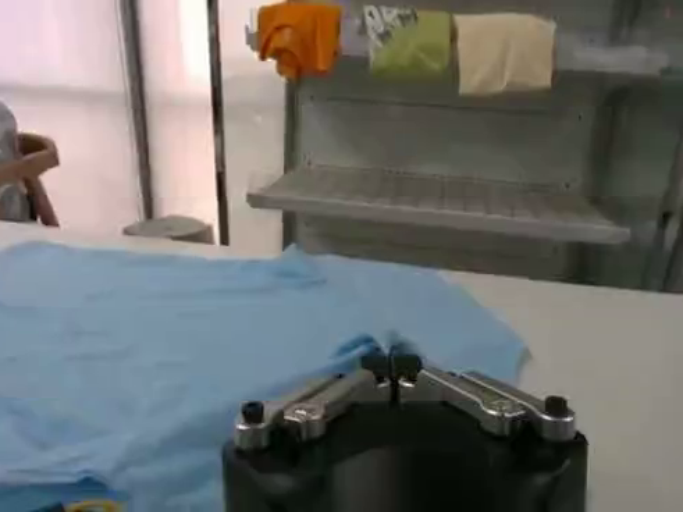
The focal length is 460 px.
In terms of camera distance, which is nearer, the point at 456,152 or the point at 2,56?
the point at 456,152

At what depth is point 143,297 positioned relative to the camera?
0.47m

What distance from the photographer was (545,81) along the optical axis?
0.92 metres

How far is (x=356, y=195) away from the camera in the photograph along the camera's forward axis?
1.16 metres

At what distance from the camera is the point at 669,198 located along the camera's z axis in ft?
2.79

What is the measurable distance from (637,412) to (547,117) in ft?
3.75

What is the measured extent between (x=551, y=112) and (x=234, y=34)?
39.69 inches

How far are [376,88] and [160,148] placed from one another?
0.94 meters

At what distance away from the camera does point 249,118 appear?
63.90 inches

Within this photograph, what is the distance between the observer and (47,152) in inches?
61.39

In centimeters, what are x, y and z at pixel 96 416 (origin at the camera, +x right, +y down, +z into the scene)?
(-15.5, 10.2, 30.3)

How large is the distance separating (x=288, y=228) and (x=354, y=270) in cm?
100.9

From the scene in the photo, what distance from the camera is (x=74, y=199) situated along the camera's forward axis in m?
2.05

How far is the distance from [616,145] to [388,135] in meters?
0.65

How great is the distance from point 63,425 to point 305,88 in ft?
4.17

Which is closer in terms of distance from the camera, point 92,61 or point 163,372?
point 163,372

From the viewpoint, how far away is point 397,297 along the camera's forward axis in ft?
1.57

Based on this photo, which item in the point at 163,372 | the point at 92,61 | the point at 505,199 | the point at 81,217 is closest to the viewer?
the point at 163,372

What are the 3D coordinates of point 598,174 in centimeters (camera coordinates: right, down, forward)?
(73.7, -23.3, 126.2)

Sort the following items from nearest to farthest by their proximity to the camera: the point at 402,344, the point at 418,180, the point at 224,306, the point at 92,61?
the point at 402,344 < the point at 224,306 < the point at 418,180 < the point at 92,61

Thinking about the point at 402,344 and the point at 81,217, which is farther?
the point at 81,217

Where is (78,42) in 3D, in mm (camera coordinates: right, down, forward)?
(-980, -799, 1812)

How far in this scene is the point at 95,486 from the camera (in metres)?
0.25
